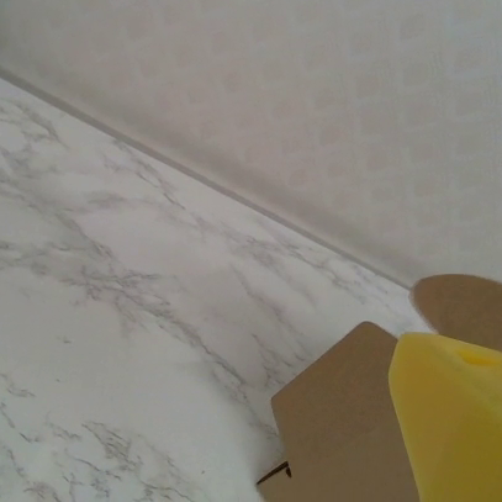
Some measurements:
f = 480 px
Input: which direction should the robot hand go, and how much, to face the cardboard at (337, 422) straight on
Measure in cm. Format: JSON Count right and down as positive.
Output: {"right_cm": 9.3, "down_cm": 19.7}
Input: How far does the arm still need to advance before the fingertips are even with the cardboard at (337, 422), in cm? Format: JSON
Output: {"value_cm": 12.9}
